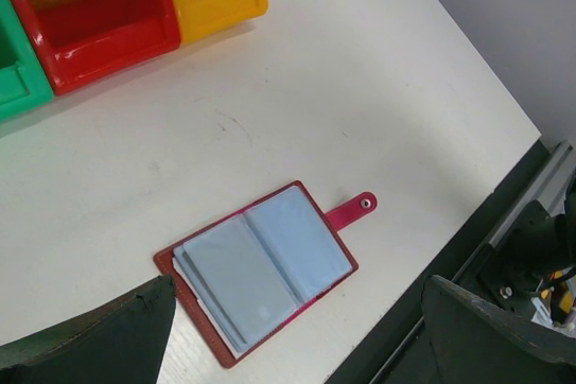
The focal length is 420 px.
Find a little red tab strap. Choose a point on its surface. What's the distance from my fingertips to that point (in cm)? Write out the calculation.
Where the fingertips would meet: pixel (296, 284), depth ≈ 14.9 cm
Little red tab strap: pixel (361, 204), depth ≈ 40.8 cm
Forward = object depth - fingertip depth = 40.8 - 14.9 = 25.9 cm
Right of the fingertips ≈ 6.0 cm
Down from the fingertips ≈ -4.9 cm
Straight-line distance = sqrt(forward^2 + right^2 + down^2) = sqrt(25.9^2 + 6.0^2 + (-4.9)^2) = 27.0 cm
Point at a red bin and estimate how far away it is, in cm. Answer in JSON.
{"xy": [98, 45], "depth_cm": 30.7}
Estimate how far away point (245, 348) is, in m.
0.32
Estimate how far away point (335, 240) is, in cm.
38.8
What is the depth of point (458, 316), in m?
0.12
